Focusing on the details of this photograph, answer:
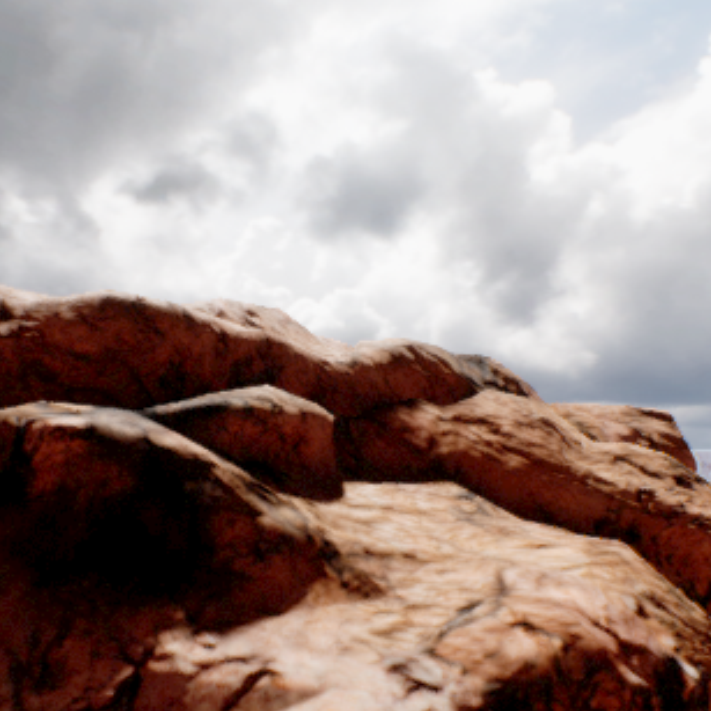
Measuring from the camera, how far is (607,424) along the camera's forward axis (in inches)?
1610

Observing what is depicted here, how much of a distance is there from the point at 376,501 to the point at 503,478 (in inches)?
288

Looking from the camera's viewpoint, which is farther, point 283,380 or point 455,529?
point 283,380

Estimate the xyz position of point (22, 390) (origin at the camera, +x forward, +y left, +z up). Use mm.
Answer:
(23396, 10969, -1232)

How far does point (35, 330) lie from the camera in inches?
947

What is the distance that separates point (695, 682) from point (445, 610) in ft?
17.9

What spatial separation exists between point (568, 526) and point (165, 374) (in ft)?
53.0

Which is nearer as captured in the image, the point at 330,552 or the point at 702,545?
the point at 330,552

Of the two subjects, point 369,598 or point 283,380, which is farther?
point 283,380

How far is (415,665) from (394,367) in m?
17.3

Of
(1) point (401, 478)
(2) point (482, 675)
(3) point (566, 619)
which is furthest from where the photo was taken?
(1) point (401, 478)

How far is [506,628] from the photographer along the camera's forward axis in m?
16.4

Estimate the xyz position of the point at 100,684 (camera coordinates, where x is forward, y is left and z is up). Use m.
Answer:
(14.31, 5.22, -6.78)

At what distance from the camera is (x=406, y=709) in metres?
14.1

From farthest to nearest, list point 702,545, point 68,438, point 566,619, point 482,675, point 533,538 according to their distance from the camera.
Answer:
point 702,545
point 533,538
point 68,438
point 566,619
point 482,675

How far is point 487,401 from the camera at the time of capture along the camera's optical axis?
33.0 m

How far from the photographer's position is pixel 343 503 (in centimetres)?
2259

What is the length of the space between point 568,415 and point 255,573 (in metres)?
26.3

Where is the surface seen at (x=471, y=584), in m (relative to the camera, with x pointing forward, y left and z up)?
(18.50, -2.85, -5.83)

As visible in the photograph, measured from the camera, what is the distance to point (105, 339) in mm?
24255

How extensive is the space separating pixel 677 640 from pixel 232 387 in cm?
1574

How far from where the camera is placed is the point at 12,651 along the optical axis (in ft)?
47.3

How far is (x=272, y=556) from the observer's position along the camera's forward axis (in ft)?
60.8
